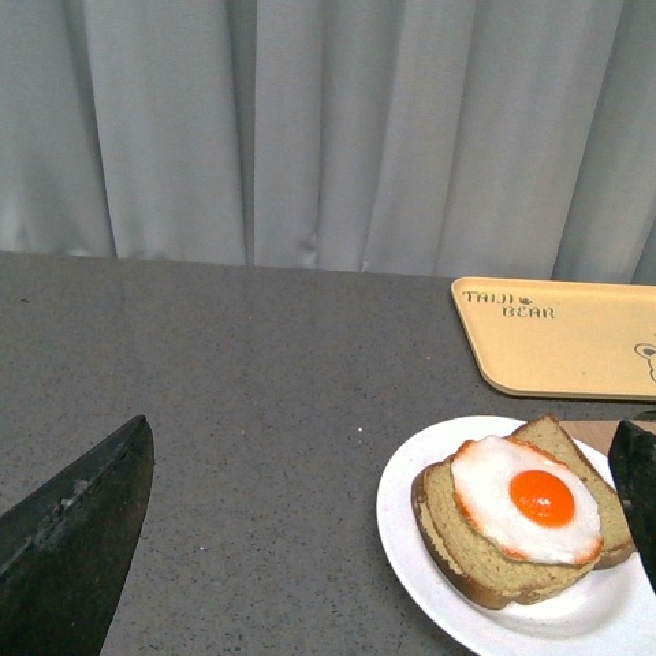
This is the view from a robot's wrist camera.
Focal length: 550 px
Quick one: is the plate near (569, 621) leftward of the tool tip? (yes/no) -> No.
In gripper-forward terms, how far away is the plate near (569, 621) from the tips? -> Roughly 120 mm.
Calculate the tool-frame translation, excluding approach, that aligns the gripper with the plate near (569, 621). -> 138 mm to the right, 249 mm down.
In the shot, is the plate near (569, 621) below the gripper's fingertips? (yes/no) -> Yes.
